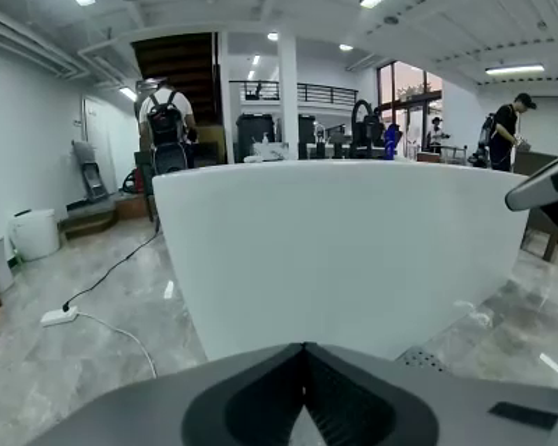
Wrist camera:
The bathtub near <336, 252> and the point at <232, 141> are 277.8cm apart.
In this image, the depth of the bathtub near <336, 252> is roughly 33.7cm.
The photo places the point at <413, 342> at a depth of 49.1cm.
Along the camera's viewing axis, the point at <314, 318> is 35.8cm out.
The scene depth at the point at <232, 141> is 275.8cm.
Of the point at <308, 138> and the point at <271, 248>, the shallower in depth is the point at <271, 248>.
